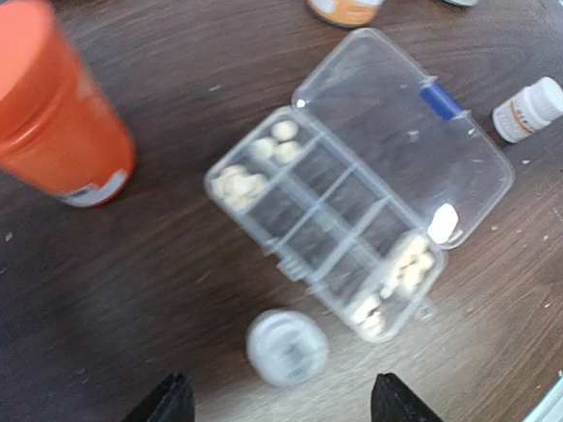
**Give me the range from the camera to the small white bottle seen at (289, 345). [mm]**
115 millimeters

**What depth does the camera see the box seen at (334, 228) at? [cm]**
17.2 centimeters

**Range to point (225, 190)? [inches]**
6.5 inches

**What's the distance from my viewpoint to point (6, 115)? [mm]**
70 millimeters

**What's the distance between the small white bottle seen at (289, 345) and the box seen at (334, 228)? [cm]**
7.5 centimeters

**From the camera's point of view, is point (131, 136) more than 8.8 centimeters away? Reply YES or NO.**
YES

